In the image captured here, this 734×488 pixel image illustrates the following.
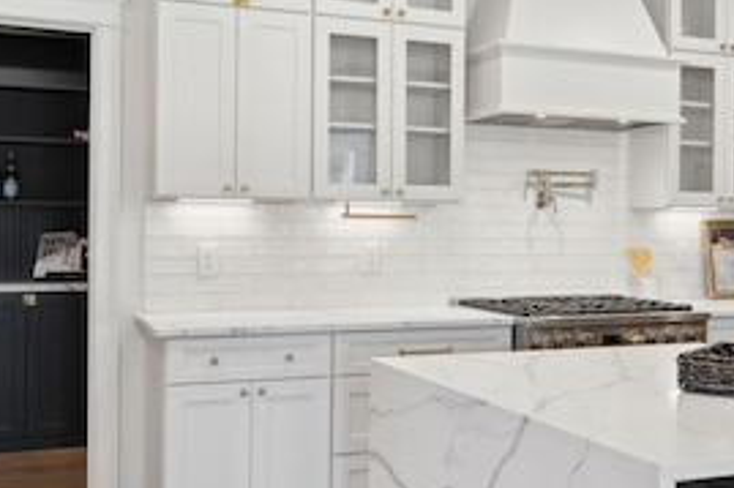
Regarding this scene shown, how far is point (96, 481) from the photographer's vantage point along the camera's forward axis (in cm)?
427

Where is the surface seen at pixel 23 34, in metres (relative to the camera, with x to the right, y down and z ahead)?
(-1.94, -1.19, 5.93)

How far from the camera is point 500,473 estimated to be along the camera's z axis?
2.05 m

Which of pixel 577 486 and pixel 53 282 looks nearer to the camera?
pixel 577 486

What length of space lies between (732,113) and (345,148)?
6.68 feet

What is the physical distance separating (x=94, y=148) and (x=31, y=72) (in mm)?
1934

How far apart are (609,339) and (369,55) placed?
5.16ft

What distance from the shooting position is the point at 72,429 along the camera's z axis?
5.91 metres

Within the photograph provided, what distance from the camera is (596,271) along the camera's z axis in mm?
5022

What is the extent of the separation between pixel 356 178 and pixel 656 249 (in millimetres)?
1746

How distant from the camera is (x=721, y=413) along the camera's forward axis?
1.93 metres

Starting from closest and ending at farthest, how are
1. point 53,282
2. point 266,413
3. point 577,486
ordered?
point 577,486, point 266,413, point 53,282

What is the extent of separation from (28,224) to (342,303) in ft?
7.60

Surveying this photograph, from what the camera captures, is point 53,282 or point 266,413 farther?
point 53,282

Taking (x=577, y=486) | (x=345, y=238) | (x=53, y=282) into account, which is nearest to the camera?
(x=577, y=486)

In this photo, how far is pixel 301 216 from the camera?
451 cm

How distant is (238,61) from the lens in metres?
4.10

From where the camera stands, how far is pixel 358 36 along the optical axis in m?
4.30

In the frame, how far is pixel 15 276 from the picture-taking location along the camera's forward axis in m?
5.93

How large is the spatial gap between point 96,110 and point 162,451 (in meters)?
1.42

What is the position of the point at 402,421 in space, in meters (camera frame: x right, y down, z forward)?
(0.09, 0.44, 2.53)

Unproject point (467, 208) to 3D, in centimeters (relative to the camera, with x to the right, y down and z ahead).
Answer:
(48, -17, 479)

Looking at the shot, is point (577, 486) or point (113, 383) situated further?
point (113, 383)
